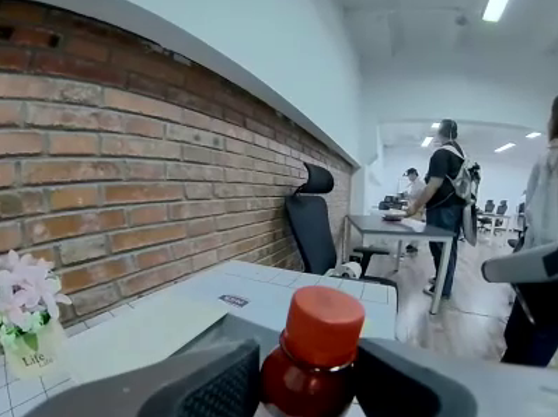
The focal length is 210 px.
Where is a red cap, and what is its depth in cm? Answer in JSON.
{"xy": [323, 326], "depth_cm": 8.1}
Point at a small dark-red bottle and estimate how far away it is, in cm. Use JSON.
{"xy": [307, 391], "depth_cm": 8.6}
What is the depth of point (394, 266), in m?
2.979
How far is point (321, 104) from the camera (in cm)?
123.3
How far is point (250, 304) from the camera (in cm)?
49.9
